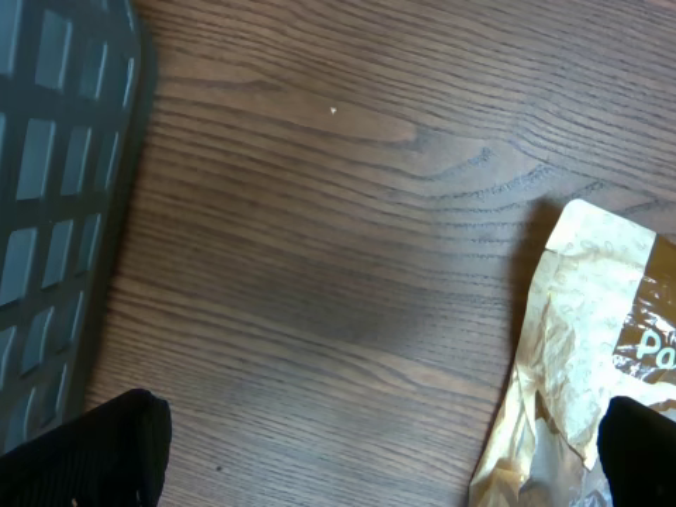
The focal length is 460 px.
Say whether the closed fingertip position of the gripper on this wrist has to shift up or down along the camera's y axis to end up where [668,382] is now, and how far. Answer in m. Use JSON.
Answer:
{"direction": "down", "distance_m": 0.024}

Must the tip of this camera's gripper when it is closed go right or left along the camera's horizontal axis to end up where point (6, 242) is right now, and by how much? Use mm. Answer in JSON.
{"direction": "left", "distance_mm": 119}

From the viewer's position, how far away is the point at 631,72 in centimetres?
22.0

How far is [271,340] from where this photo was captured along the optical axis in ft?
0.85

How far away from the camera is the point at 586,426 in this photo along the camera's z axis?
19.7 centimetres

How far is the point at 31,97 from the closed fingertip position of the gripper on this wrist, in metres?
0.15

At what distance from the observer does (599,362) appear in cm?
19.2

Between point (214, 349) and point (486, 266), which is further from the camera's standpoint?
point (214, 349)

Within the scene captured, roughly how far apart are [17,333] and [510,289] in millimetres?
225

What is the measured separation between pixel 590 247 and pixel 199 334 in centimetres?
20.9

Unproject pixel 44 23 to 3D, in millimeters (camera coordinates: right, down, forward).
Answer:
(-91, -72, 150)

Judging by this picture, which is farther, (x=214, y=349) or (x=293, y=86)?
(x=214, y=349)

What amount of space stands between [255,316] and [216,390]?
51mm

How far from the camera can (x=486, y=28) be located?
225mm

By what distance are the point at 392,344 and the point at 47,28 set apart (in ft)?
0.66

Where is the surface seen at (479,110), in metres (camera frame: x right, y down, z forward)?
(0.073, -0.074, 0.231)

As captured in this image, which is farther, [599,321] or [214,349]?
[214,349]

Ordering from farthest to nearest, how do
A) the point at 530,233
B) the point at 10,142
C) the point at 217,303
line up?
the point at 217,303 > the point at 530,233 > the point at 10,142

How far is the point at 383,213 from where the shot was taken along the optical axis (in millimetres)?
244

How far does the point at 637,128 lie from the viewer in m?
0.22

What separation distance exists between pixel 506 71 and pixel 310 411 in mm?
214

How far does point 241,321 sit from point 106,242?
0.266 feet

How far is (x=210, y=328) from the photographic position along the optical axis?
26.3 cm

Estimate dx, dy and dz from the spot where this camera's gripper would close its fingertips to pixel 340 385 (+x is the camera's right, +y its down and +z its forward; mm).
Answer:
(-6, 41, 165)

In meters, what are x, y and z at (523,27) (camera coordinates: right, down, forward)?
(0.094, -0.115, 0.223)

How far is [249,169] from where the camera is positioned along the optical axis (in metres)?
0.25

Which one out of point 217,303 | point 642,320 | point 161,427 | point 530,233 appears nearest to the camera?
point 161,427
